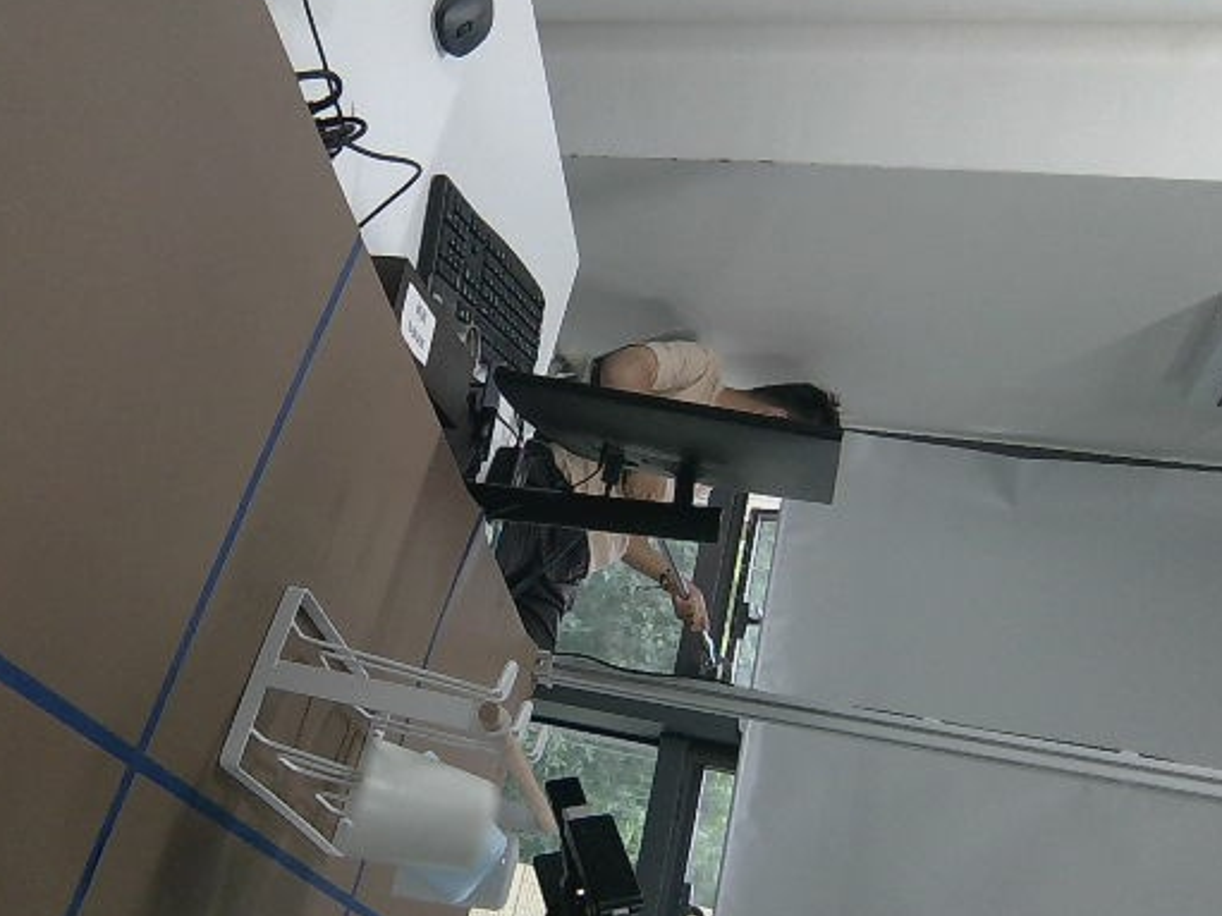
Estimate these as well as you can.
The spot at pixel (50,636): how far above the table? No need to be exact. 0 millimetres.
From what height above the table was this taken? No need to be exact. 352 millimetres.
